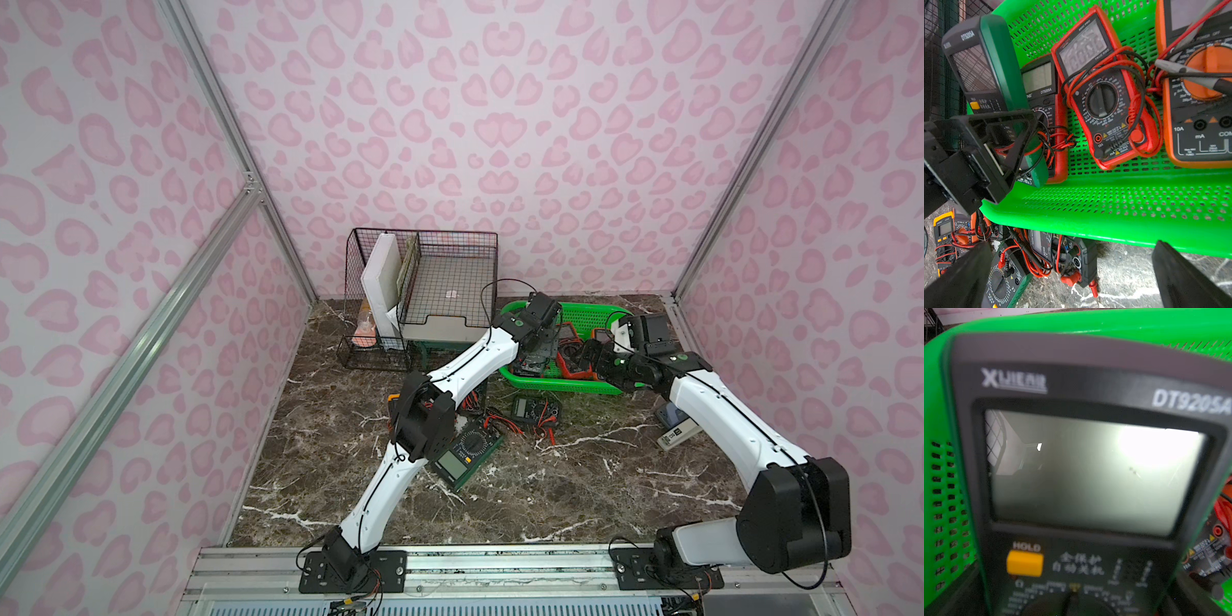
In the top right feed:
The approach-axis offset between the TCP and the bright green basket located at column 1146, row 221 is 37 mm.
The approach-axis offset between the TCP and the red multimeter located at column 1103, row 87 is 145 mm.
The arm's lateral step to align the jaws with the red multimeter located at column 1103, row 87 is 36 mm to the right.
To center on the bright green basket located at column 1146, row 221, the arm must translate right.
